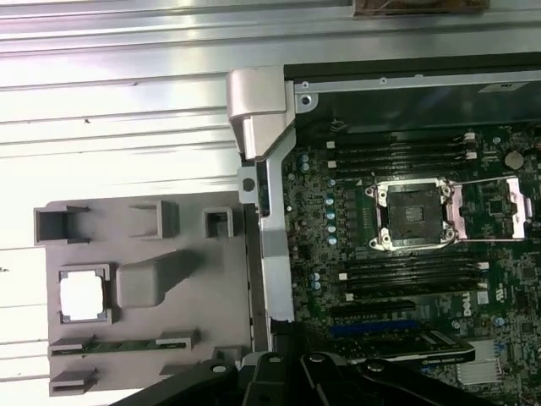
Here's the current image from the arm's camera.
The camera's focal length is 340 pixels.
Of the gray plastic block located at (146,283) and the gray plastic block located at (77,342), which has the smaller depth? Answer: The gray plastic block located at (146,283)
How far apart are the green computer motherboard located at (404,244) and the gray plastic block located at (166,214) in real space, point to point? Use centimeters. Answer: ~25.3 centimeters
